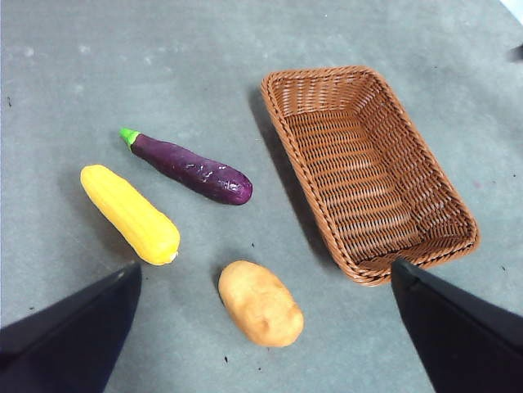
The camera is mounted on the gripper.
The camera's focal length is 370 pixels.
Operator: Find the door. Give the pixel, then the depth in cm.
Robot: not visible
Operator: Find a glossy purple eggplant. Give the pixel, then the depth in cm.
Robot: (x=189, y=167), 41.3 cm
